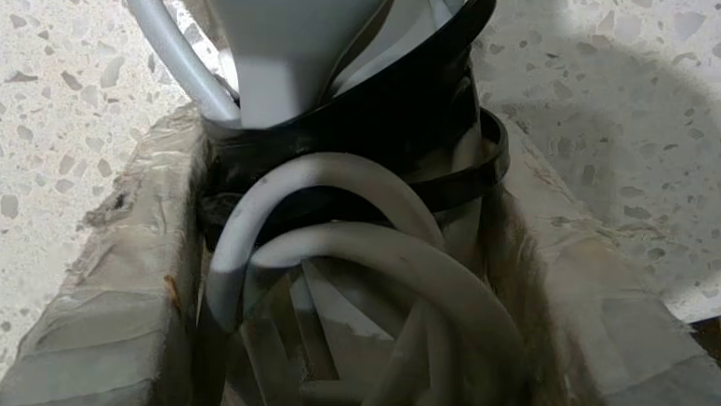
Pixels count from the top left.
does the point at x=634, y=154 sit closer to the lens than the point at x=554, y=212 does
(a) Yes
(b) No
(b)
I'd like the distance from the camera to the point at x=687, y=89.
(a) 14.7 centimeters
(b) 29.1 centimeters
(a)
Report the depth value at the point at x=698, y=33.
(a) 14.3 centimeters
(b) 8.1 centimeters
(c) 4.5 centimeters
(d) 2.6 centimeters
(a)
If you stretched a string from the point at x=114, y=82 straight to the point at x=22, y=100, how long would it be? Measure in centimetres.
2.3 centimeters
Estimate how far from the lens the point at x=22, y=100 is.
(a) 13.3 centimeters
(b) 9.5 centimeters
(a)
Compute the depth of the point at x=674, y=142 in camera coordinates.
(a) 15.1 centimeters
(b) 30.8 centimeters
(a)
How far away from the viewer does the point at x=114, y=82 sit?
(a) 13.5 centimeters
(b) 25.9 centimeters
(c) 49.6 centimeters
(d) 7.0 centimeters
(a)
